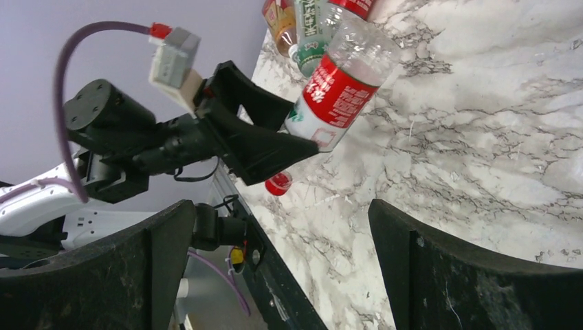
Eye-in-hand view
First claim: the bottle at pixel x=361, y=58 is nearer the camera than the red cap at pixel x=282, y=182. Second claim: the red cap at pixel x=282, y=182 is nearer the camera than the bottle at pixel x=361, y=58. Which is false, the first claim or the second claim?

The second claim

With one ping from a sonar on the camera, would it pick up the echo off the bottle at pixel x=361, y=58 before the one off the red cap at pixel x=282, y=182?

Yes

